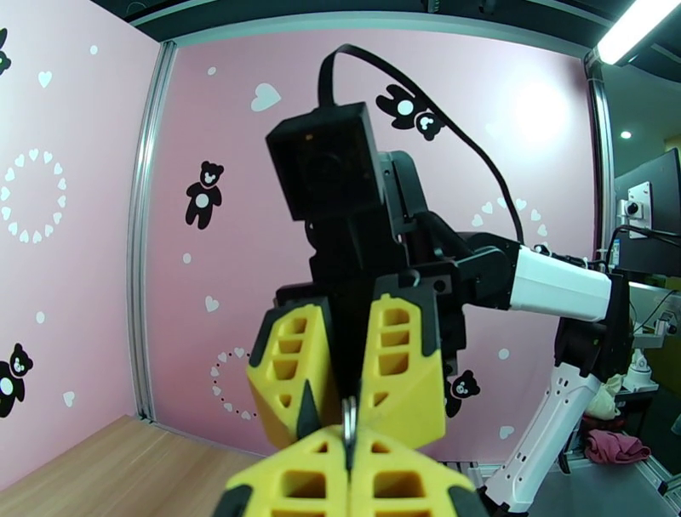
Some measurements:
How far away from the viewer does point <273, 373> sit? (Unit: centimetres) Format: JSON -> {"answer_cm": 12.9}
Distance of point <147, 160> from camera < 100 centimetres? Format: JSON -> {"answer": true}
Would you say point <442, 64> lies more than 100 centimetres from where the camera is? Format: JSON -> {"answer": false}
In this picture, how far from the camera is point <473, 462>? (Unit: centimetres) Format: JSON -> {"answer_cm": 65.8}
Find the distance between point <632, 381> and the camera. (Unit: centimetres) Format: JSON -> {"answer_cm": 88.0}
